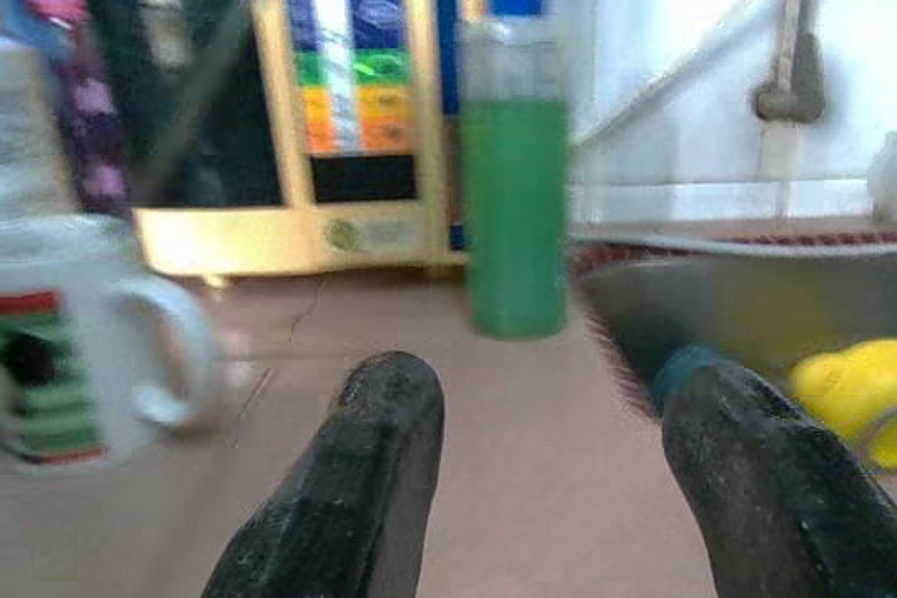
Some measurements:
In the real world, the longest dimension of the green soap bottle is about 162 millimeters.
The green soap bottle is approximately 54 millimeters in width.
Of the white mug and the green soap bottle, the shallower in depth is the white mug.
